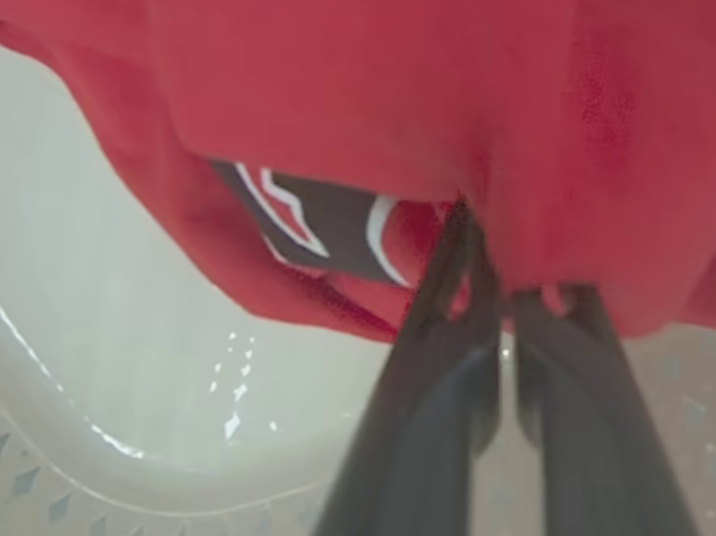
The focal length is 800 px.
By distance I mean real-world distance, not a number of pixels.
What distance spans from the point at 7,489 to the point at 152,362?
48mm

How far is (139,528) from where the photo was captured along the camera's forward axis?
24.2 cm

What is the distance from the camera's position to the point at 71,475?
0.245 metres

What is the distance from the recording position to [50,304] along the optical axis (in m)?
0.251

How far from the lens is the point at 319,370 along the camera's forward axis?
24.2cm

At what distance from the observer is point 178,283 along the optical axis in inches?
9.63

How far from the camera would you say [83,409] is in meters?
0.255

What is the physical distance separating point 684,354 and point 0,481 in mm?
177

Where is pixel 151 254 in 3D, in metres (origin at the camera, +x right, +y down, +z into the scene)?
(-0.057, -0.005, 0.243)

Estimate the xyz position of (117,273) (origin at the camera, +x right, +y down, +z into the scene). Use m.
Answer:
(-0.067, 0.001, 0.249)

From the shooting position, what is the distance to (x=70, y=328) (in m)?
0.253

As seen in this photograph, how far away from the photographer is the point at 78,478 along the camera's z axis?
24.6 centimetres

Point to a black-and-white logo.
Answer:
(303, 218)

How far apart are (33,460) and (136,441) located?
1.12 inches
